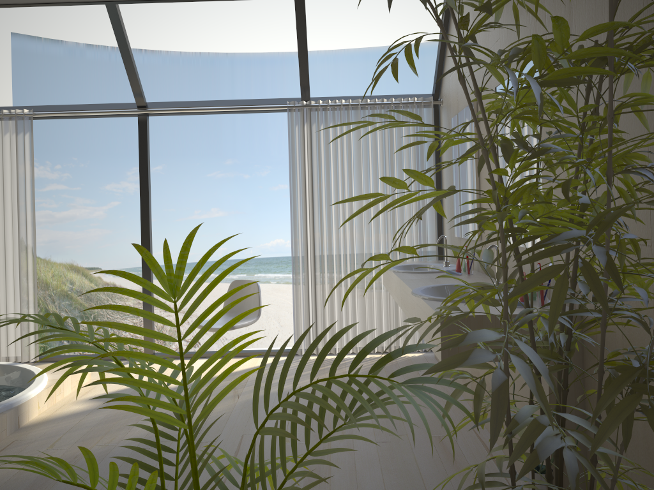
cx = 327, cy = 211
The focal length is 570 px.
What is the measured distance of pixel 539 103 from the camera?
73cm

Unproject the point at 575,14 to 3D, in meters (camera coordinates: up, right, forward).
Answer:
(0.73, 0.92, 2.10)

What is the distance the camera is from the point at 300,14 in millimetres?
4187

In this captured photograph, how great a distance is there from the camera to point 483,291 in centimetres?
93

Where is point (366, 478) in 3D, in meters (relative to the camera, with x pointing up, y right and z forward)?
(-1.18, 0.17, 2.49)

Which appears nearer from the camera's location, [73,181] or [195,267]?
[195,267]

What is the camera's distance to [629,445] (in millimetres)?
1800

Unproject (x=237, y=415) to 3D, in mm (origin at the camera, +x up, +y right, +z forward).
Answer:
(-1204, -529, 3334)

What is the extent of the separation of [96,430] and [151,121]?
40.4 ft

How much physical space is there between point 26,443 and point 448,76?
3.65 m

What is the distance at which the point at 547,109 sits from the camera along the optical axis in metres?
1.10

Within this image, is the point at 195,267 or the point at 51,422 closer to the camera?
the point at 195,267

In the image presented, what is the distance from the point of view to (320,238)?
4650 millimetres

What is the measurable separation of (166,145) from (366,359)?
1140cm

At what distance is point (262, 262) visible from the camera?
14990 millimetres

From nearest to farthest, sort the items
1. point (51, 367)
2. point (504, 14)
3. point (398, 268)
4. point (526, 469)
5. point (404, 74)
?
point (526, 469) < point (51, 367) < point (504, 14) < point (398, 268) < point (404, 74)

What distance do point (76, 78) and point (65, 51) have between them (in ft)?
2.17

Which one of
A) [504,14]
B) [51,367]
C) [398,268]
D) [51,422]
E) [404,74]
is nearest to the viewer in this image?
[51,367]

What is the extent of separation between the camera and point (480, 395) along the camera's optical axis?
40.1 inches

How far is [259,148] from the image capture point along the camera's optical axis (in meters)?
15.0

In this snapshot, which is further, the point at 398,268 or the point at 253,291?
the point at 253,291

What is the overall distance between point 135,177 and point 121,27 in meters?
10.6

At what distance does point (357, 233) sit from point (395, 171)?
1.96 feet
